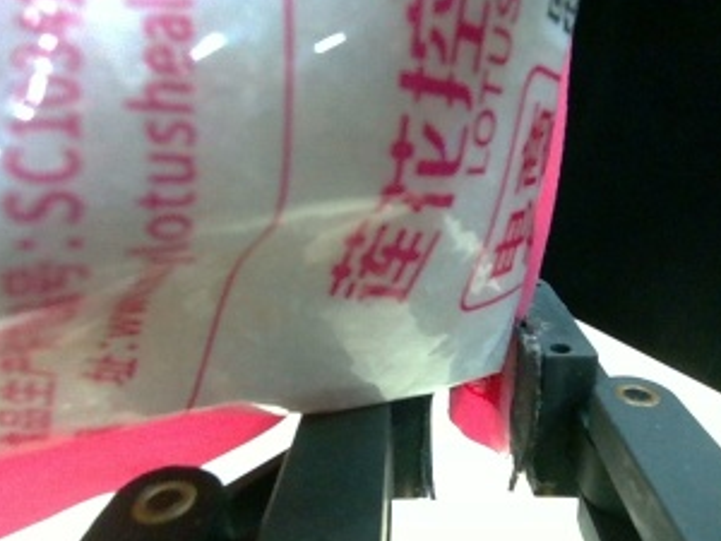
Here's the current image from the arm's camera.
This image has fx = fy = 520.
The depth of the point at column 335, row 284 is 6 cm.
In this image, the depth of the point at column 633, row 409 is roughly 7 cm.
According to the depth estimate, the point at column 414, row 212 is 6 cm from the camera.
